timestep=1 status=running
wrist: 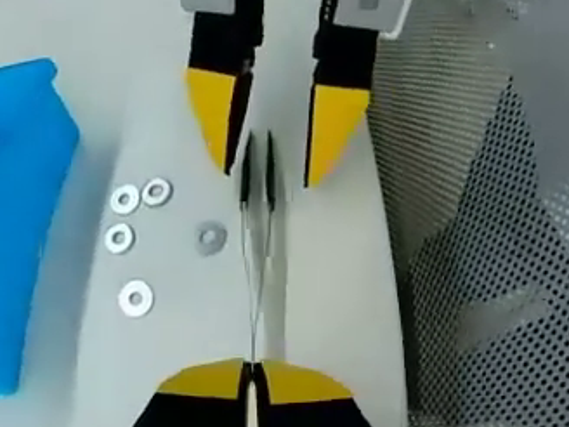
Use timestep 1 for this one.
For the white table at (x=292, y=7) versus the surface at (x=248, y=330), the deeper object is the white table at (x=292, y=7).
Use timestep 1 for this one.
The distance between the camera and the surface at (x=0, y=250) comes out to 12.4 centimetres.
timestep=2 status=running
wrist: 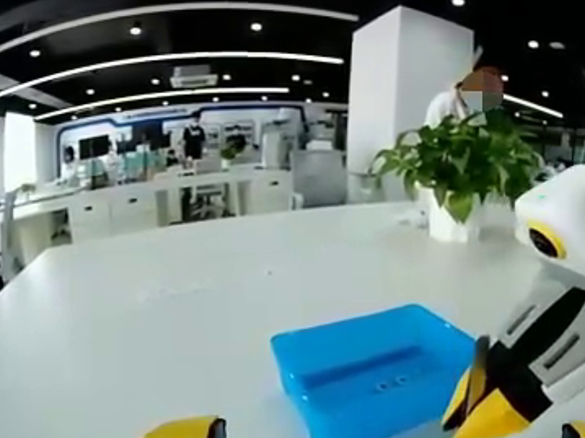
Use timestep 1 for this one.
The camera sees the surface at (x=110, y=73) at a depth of 21.8 centimetres.
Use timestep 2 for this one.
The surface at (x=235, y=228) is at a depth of 98.9 centimetres.
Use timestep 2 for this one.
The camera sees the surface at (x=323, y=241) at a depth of 81.5 centimetres.
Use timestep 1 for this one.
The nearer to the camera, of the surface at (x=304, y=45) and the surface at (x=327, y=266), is the surface at (x=327, y=266).
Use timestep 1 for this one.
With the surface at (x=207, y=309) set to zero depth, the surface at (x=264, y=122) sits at 4.4 centimetres.
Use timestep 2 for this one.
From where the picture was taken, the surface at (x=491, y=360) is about 17.9 centimetres away.
